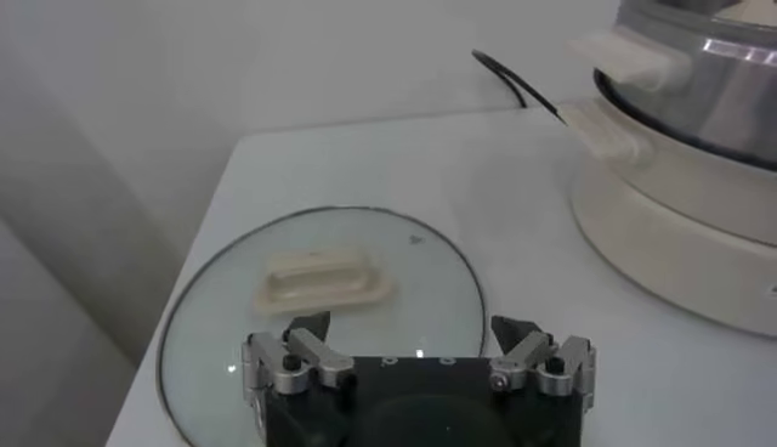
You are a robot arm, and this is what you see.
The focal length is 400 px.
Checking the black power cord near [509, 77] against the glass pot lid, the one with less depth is the glass pot lid.
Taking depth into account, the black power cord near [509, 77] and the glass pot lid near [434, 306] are 16.2 inches apart.
